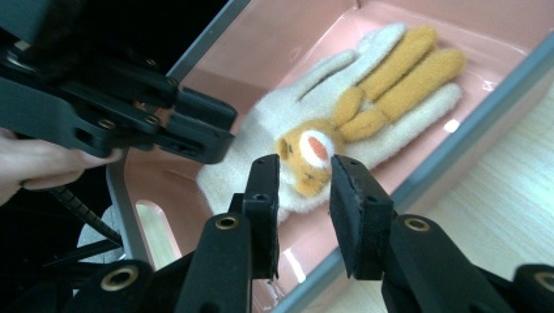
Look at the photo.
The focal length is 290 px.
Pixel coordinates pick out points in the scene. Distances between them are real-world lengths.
<question>need distance point (x=208, y=197) to point (x=369, y=257)</question>
<answer>Somewhere around 16.1 centimeters.</answer>
<question>Is point (x=459, y=89) more distant from the camera than 39 centimeters?</question>
<answer>no</answer>
<question>which of point (x=369, y=257) and point (x=285, y=194) does the camera see from farther away</question>
<answer>Point (x=285, y=194), I'd say.</answer>
<question>In this picture, how far from the camera is point (x=350, y=284)?</question>
<answer>Estimated at 18.1 centimeters.</answer>
<question>Between point (x=13, y=136) and point (x=208, y=197), which is further from where the shot was taken?</question>
<answer>Point (x=208, y=197) is deeper.</answer>
<question>Is point (x=284, y=277) more distant from the camera than 30 centimeters?</question>
<answer>no</answer>
<question>Could you work out the distance between point (x=284, y=277) and point (x=459, y=89)?</question>
<answer>Roughly 17.2 centimeters in a straight line.</answer>
